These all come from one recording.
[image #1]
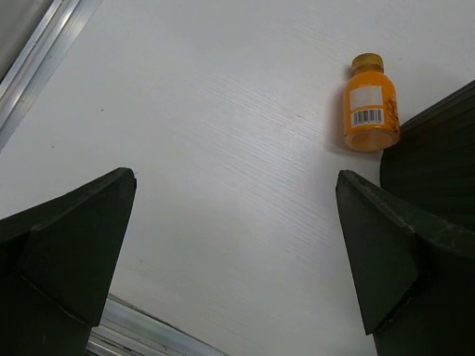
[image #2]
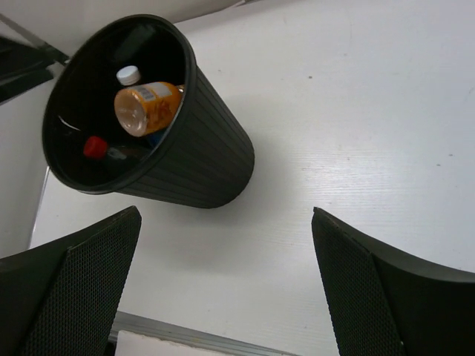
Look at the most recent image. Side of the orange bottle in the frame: left.
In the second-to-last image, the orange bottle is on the right.
